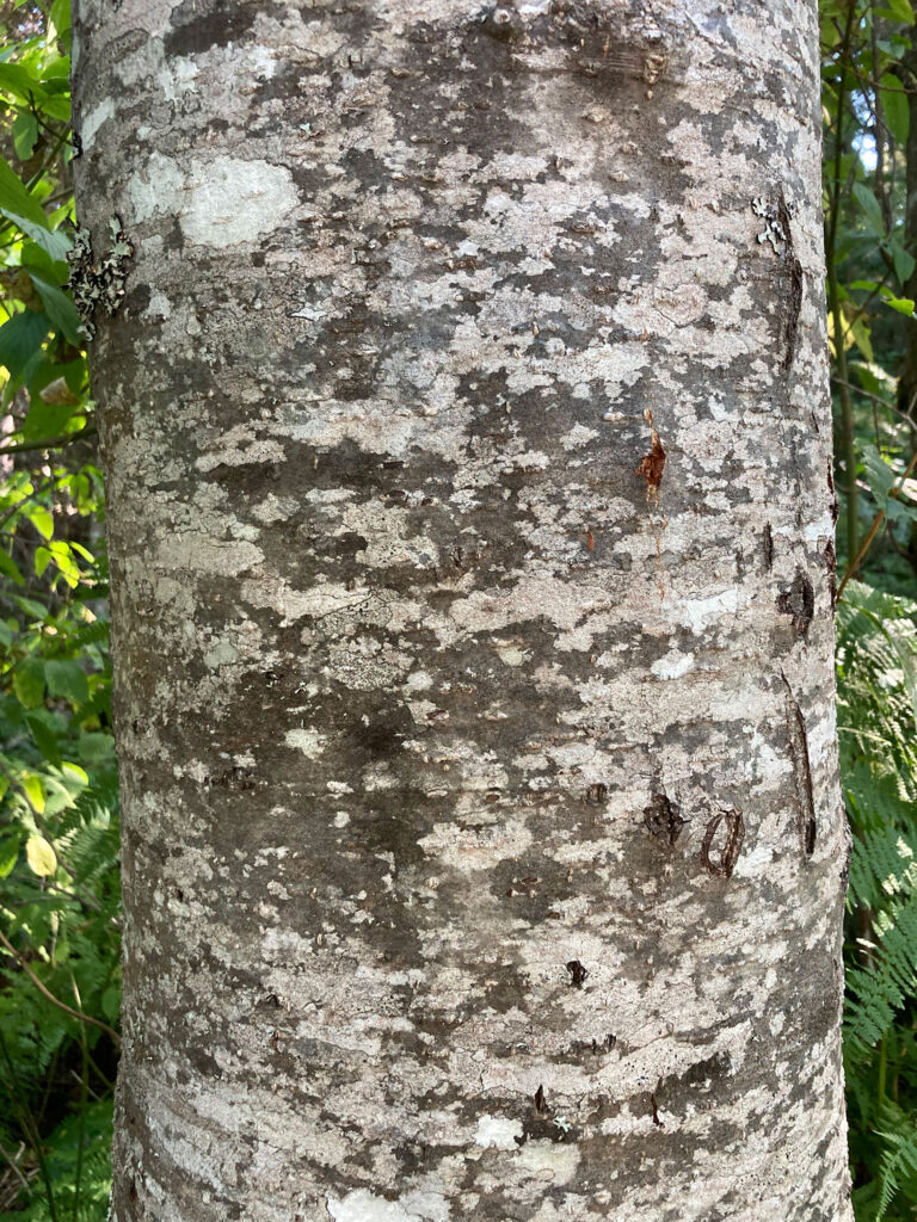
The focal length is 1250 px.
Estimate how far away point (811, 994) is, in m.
0.489
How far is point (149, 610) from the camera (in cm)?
48.1
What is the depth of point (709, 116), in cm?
45.1
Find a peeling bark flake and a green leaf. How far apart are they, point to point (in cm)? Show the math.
Peeling bark flake: at (802, 771), depth ≈ 48.0 cm
Green leaf: at (59, 308), depth ≈ 64.0 cm
Difference in the image plane ≈ 39.9 cm
Depth difference = 64.0 − 48.0 = 16.0 cm
Distance = √(difference in the image plane² + depth difference²) = √(39.9² + 16.0²) = 43.0 cm
